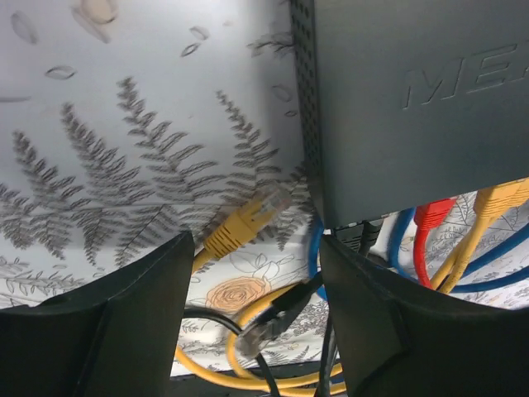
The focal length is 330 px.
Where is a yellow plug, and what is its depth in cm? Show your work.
Location: (240, 229)
Opposite edges: (227, 218), (249, 241)
Apparent size = sqrt((249 - 227)^2 + (241 - 218)^2) = 32 px
Actual size: about 1.4 cm
Distance from the camera = focal length * actual size / apparent size = 330 * 1.4 / 32 = 14.4 cm
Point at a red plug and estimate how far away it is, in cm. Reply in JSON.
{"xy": [431, 215], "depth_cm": 15.5}
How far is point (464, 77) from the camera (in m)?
0.086
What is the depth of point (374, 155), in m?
0.101
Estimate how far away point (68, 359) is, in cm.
5.6
